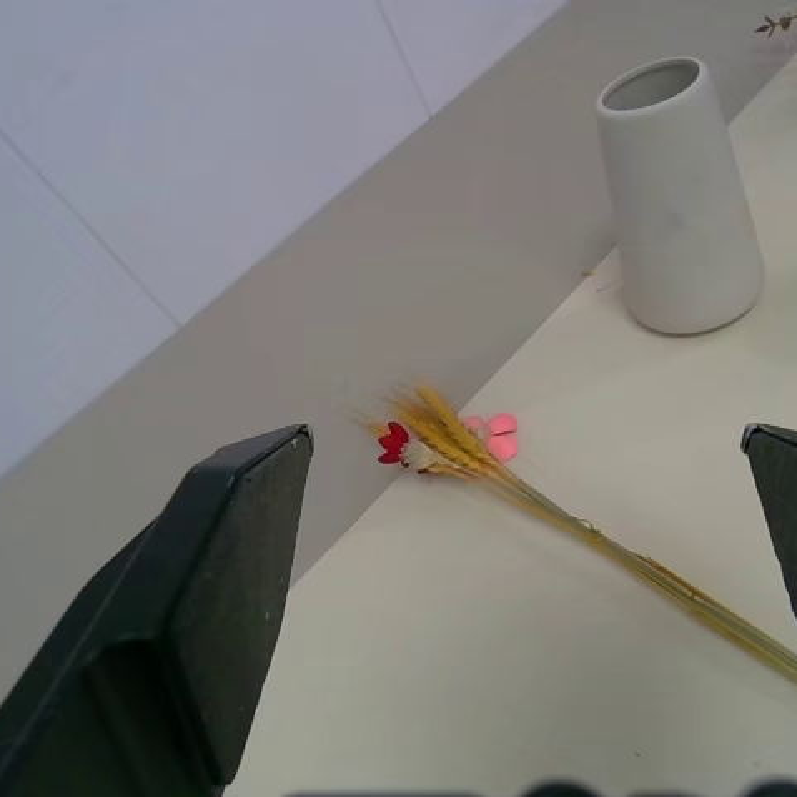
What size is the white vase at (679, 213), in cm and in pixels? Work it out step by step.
Real size ≈ 14.4 cm
Edge pixels: (650, 66), (703, 330)
Size in the image = √((703 - 650)² + (330 - 66)²) = 269 px
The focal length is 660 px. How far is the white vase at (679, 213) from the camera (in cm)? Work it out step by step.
Depth = focal length · real size / size in the image = 660 · 14.4 / 269 = 35.3 cm
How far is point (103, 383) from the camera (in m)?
0.633
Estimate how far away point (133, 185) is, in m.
0.595
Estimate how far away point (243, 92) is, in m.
0.630
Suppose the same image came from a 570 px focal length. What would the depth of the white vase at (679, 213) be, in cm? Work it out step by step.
Depth = focal length · real size / size in the image = 570 · 14.4 / 269 = 30.5 cm
